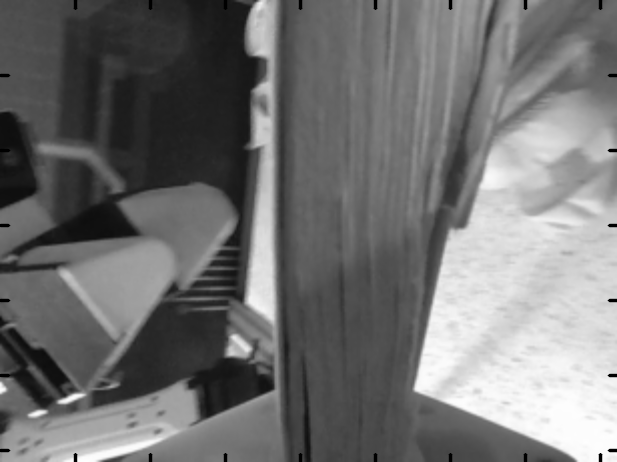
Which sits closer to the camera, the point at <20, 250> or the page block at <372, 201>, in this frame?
The page block at <372, 201>
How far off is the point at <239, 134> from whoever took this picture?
86.3 cm
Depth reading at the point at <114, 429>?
51.1 cm
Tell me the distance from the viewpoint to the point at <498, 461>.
6.4 cm
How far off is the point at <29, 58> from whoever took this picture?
70.0 cm
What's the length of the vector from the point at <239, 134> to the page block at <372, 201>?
83.6 cm
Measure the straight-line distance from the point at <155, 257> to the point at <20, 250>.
8.2 cm
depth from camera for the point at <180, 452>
6.8 cm
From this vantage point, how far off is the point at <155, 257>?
19.0 cm
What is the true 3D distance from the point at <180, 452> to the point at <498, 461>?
4.4 cm
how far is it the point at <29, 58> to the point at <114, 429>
52.3 cm
